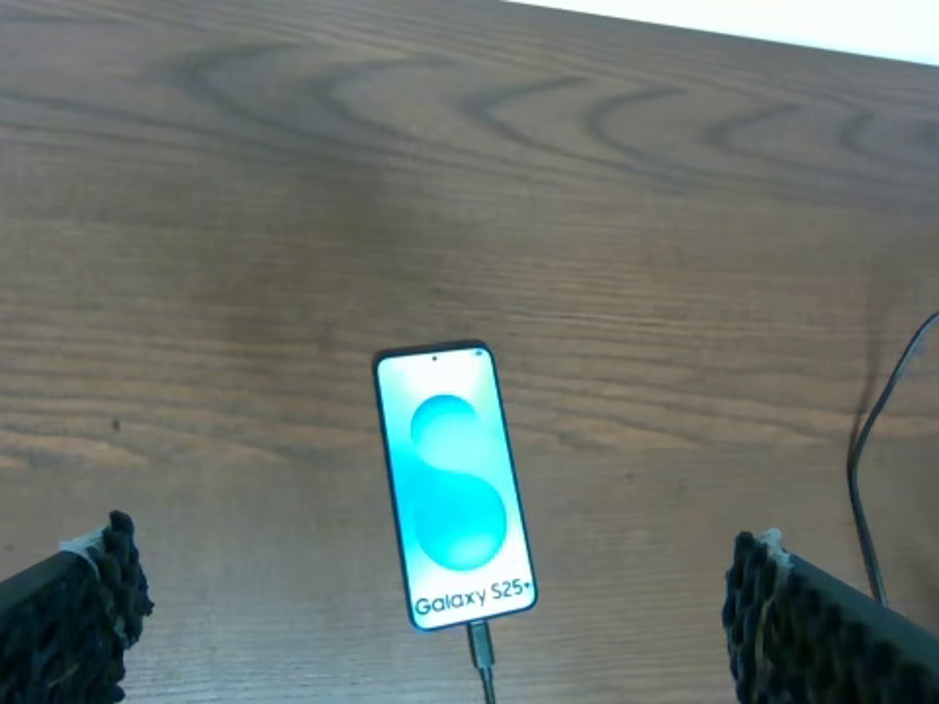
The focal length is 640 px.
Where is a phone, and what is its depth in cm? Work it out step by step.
Position in the image: (468, 577)
Edge pixels: (434, 345), (475, 618)
Apparent size = √((475 - 434)² + (618 - 345)²) = 276 px
Physical size ≈ 15.8 cm
Depth = focal length · physical size / apparent size = 640 · 15.8 / 276 = 36.6 cm
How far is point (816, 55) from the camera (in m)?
0.56
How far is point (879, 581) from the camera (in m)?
0.42
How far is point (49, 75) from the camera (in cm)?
39.0
